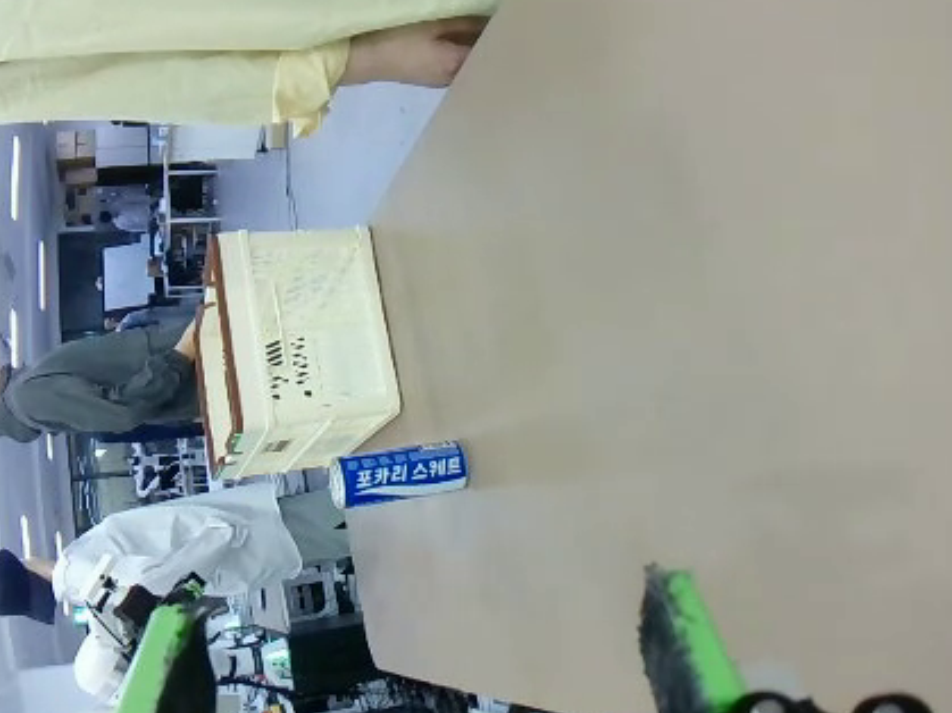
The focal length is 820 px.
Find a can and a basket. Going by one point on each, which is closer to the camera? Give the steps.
Can: at (403, 477), depth ~ 80.1 cm
Basket: at (303, 348), depth ~ 96.0 cm
Comparison: 80.1 < 96.0
Closer to the camera: can
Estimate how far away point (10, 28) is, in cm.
58.7
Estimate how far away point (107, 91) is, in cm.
68.9
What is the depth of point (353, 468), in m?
0.80
